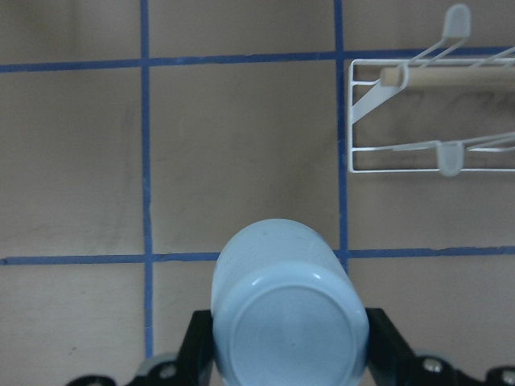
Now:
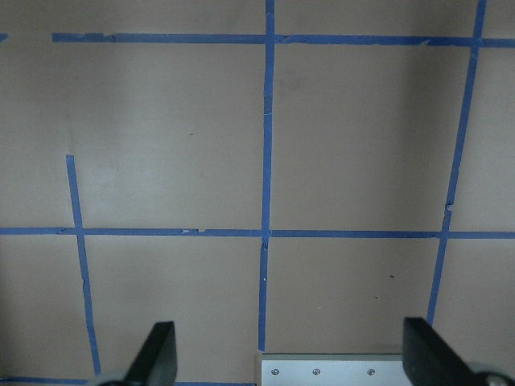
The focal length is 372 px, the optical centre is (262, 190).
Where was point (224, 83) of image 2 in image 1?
[106, 299]
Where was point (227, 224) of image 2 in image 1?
out of view
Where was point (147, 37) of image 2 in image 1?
[36, 259]
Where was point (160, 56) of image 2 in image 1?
[47, 276]
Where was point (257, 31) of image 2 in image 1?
[136, 252]
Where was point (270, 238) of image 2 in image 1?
out of view
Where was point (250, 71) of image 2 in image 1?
[131, 288]
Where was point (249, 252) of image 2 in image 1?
out of view
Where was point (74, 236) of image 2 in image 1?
out of view
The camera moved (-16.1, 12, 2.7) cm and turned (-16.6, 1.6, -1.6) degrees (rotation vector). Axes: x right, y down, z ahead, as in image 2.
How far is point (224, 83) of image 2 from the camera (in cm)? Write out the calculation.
In image 1: (106, 299)
Lens distortion: small
Corrected for the turn = (106, 299) rotated by (16.6, -1.6, 1.6) degrees = (99, 185)
Disparity in x = 99 - 224 = -125 px
Pixels from centre = 99 - 262 = -163 px
Depth = (focal length · move right - pixels from centre · move ahead) / disparity = (372 · (-16.1) - (-163) · 2.7) / (-125) = (-5989.2 - (-440.1)) / (-125) = -5549.1 / (-125) = 44.4 cm
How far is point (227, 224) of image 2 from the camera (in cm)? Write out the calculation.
In image 1: out of view, so can't triangulate
Depth by eye ≈ 49.1 cm
